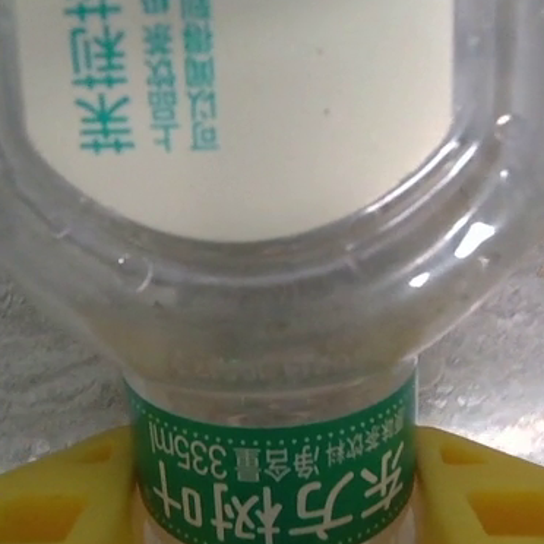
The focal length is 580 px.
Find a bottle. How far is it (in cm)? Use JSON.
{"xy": [252, 126], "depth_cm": 5.6}
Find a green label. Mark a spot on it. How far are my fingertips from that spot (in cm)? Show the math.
Where the fingertips would meet: at (275, 463), depth ≈ 9.3 cm
Green label: at (242, 495), depth ≈ 6.8 cm
Ahead = object depth - fingertip depth = 6.8 - 9.3 = -2.5 cm
Right of the fingertips ≈ -0.4 cm
Down from the fingertips ≈ -0.6 cm
Total distance = √(ahead² + right² + down²) = √((-2.5)² + (-0.4)² + (-0.6)²) = 2.6 cm
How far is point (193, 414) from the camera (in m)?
0.066
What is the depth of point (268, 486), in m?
0.067
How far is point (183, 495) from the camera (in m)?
0.071
